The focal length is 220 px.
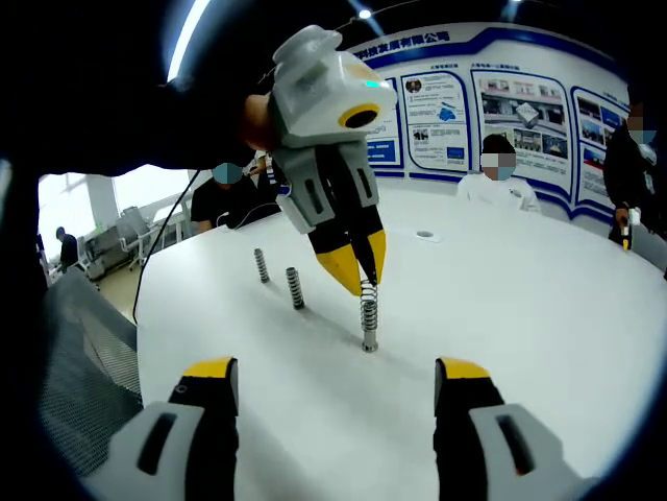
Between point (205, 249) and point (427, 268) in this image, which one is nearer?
point (427, 268)

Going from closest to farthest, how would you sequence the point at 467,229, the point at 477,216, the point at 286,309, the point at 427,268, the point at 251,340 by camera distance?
the point at 251,340, the point at 286,309, the point at 427,268, the point at 467,229, the point at 477,216

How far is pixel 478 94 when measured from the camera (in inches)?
47.99

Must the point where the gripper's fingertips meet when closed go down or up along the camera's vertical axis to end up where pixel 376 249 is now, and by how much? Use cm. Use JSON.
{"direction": "up", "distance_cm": 6.8}

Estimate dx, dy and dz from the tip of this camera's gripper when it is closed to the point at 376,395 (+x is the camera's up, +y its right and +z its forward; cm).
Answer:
(-5.7, 3.0, 3.6)

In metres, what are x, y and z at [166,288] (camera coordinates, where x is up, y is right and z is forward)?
(-0.065, -0.359, 0.357)

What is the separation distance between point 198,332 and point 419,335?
28.1cm

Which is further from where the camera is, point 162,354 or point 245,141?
point 162,354

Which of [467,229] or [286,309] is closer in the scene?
[286,309]

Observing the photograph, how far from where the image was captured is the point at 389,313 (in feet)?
0.852

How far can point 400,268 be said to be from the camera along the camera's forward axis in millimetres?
356

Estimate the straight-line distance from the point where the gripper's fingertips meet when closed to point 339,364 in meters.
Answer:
0.084

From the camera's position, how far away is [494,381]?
143 mm

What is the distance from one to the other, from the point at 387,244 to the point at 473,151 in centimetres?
182.6

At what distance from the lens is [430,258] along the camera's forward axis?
37.9cm

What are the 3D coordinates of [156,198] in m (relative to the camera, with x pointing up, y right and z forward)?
(1.059, -3.243, 2.867)

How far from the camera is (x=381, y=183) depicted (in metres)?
2.451

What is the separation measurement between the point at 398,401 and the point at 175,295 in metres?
0.402

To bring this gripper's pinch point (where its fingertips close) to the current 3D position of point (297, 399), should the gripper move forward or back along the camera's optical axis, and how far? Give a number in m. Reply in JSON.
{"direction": "forward", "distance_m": 0.038}

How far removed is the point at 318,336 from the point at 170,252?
630 millimetres

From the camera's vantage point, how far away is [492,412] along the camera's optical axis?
7.0 cm

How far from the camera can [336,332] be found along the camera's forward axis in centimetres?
24.1

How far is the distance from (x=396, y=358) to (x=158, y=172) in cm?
451.0

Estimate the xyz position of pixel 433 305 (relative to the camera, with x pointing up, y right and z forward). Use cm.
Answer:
(-6.2, 12.4, 26.2)

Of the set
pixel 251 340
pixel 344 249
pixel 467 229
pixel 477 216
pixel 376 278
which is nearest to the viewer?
pixel 344 249

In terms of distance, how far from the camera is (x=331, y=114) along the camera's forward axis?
10.9 centimetres

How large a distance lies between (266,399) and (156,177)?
442.5 centimetres
